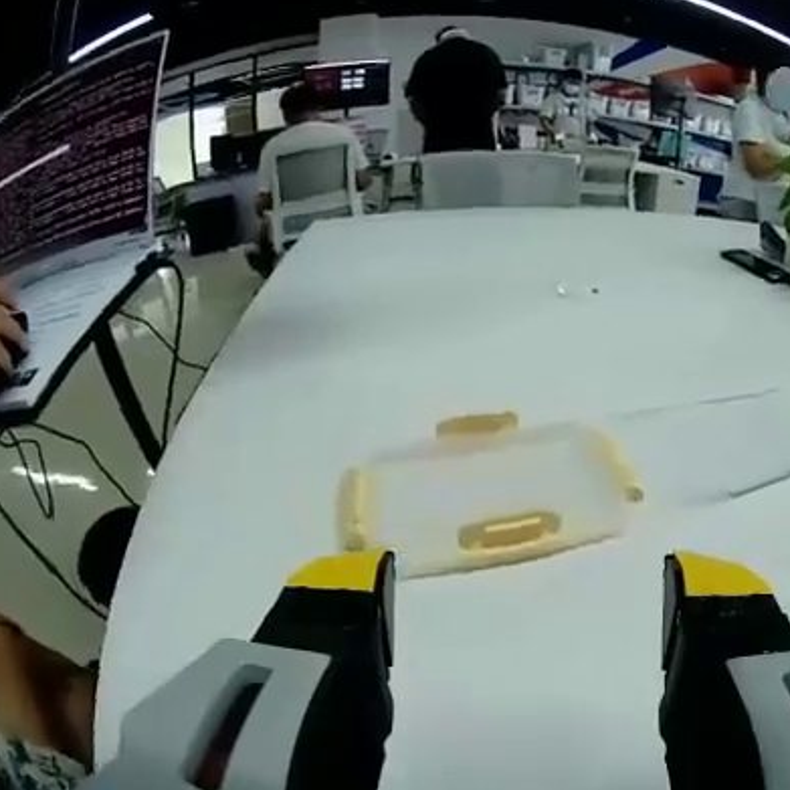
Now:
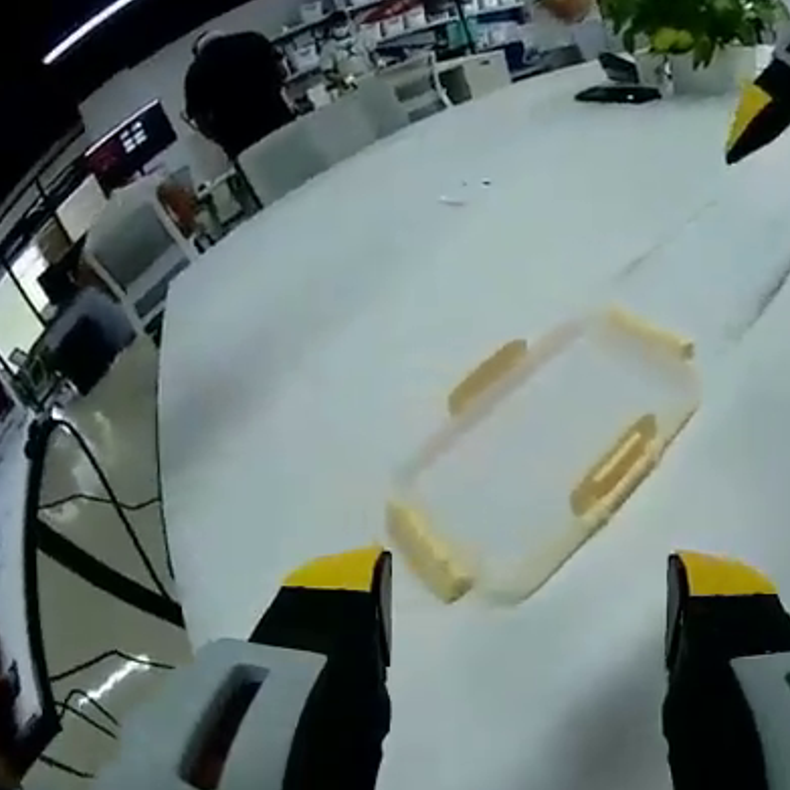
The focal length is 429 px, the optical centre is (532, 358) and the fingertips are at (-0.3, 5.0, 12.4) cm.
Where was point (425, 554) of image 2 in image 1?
[350, 509]
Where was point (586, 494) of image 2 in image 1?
[474, 536]
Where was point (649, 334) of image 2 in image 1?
[614, 464]
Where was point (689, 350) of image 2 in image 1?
[637, 495]
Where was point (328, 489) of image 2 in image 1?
[322, 436]
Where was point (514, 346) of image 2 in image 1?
[507, 416]
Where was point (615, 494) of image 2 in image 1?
[499, 553]
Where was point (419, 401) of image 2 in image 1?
[424, 418]
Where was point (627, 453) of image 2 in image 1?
[521, 528]
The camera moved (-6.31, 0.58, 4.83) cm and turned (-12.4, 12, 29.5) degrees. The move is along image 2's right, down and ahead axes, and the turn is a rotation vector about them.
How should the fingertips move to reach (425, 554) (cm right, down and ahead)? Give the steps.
Same point in image 1: (350, 509)
Lens distortion: significant, but it mostly cancels in the depth
With the camera's turn undone = (350, 509) rotated by (12.4, -12, -29.5) degrees = (337, 516)
Disparity in x = 337 − 425 = -88 px
Pixels from centre = 337 − 532 = -195 px
Depth = (focal length × move right − pixels from centre × move ahead) / disparity = (429 × (-6.31) − (-195) × 4.83) / (-88) = (-2706.99 − (-941.85)) / (-88) = -1765.14 / (-88) = 20.1 cm
Right of the camera ≈ -5.6 cm
Down from the camera ≈ 10.1 cm
From the fingertips = (right, down, depth) − fingertips = (-5.6, 10.1, 20.1) − (-0.3, 5.0, 12.4) = (-5.3, 5.1, 7.7) cm
Between the fingers? no
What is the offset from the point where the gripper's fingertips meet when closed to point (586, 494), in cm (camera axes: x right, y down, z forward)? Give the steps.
Same point in image 1: (474, 536)
Lens distortion: small
With the camera's turn undone = (474, 536) rotated by (12.4, -12, -29.5) degrees = (460, 469)
Disparity in x = 460 − 586 = -126 px
Pixels from centre = 460 − 532 = -72 px
Depth = (focal length × move right − pixels from centre × move ahead) / disparity = (429 × (-6.31) − (-72) × 4.83) / (-126) = (-2706.99 − (-347.76)) / (-126) = -2359.23 / (-126) = 18.7 cm
Right of the camera ≈ 2.5 cm
Down from the camera ≈ 6.1 cm
From the fingertips = (right, down, depth) − fingertips = (2.5, 6.1, 18.7) − (-0.3, 5.0, 12.4) = (2.8, 1.1, 6.3) cm
Between the fingers? no
